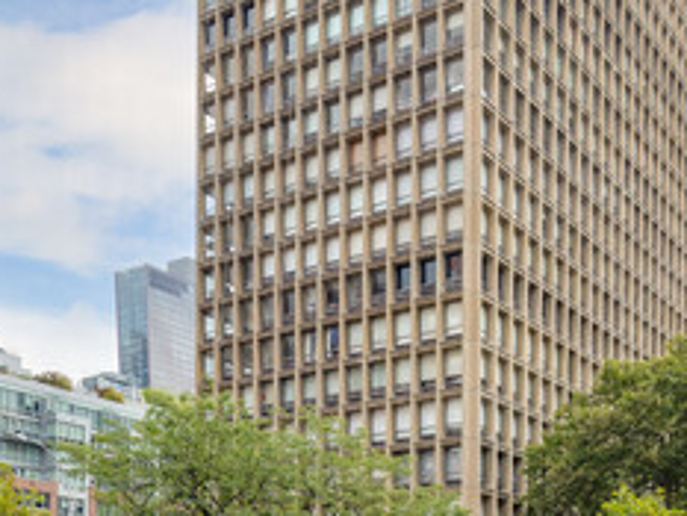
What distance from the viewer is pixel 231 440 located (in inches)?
2072

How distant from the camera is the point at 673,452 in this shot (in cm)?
6691

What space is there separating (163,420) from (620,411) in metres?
24.7

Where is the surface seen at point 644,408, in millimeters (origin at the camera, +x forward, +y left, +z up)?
(68538, -13319, -6638)

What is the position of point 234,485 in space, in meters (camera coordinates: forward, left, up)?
(52.47, 3.56, -7.48)

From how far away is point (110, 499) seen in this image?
5419 centimetres

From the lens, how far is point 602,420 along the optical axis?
71.0 metres

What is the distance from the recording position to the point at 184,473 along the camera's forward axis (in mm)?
52874

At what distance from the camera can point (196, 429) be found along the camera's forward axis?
52.8 metres

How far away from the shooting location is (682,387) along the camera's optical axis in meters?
67.6

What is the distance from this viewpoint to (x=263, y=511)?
5296 cm

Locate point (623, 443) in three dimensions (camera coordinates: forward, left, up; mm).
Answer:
(69844, -12616, -8330)

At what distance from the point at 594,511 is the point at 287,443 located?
2345cm

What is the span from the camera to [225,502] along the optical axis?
2084 inches
